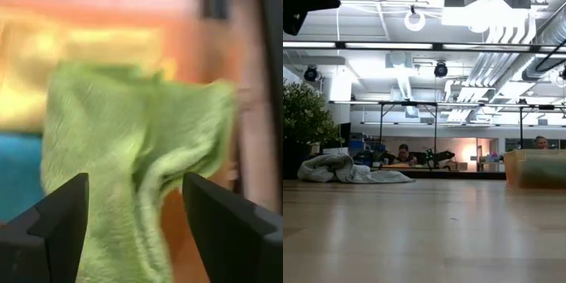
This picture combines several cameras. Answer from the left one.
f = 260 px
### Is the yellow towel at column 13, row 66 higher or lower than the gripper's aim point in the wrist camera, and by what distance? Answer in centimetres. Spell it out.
Up by four centimetres

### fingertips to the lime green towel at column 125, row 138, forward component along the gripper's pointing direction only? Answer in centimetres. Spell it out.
Five centimetres

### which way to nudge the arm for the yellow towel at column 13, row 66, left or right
Left

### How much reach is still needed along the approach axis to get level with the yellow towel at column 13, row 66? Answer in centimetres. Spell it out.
Ten centimetres

